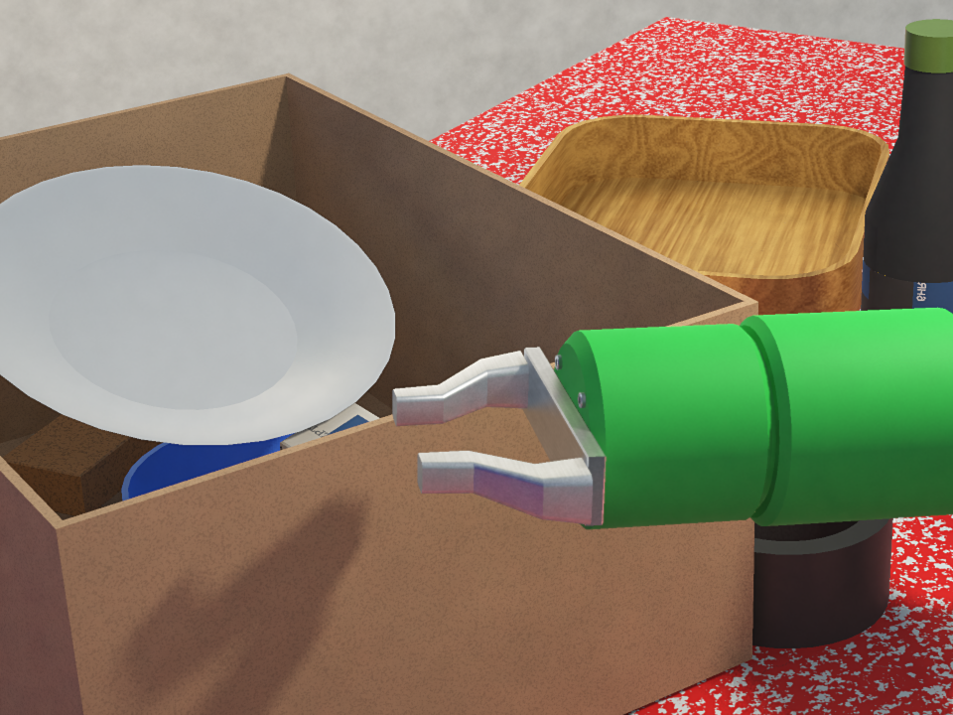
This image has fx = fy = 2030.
Depth to the plate seen at <186, 306>, please. -> Approximately 37.9 inches
Depth to the box seen at <76, 464>, please. -> Approximately 40.0 inches
Depth to pixel <502, 648>, please. -> Approximately 31.5 inches
Depth to pixel <608, 510>, please. -> Approximately 25.4 inches
Depth to pixel <680, 589>, please. -> Approximately 33.3 inches
Depth to pixel <224, 470>, please. -> Approximately 27.7 inches
Any idea how far pixel <466, 335> is from pixel <224, 470>? -> Approximately 13.0 inches
Is pixel <466, 335> nearer to the point the photo was taken from than pixel <866, 662>? Reply YES or NO. -> NO
